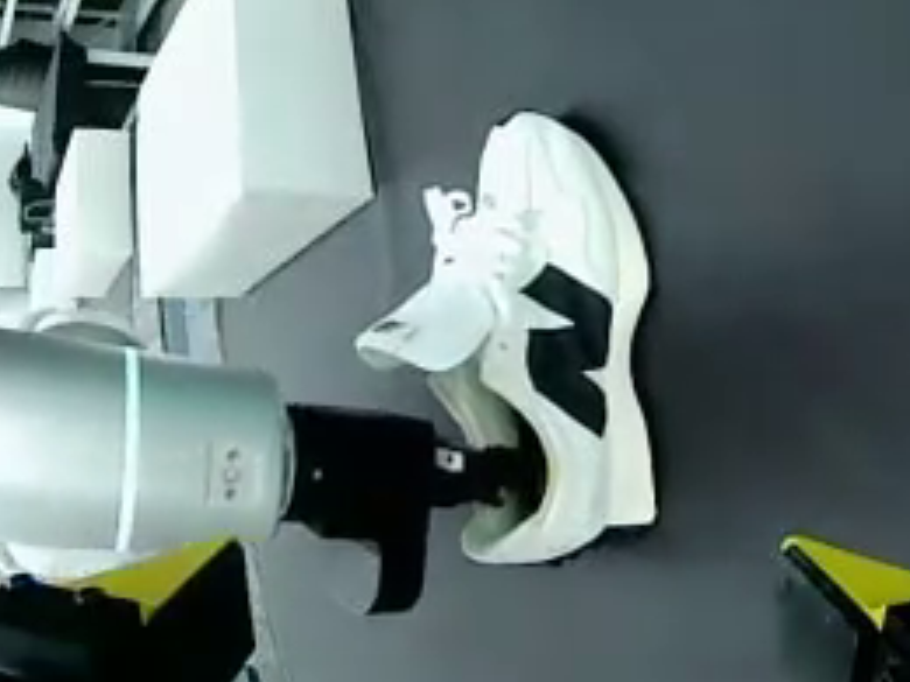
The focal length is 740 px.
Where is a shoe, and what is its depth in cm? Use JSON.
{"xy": [519, 323], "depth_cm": 43.0}
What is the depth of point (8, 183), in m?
3.825
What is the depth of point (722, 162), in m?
0.421
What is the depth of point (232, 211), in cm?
65.0
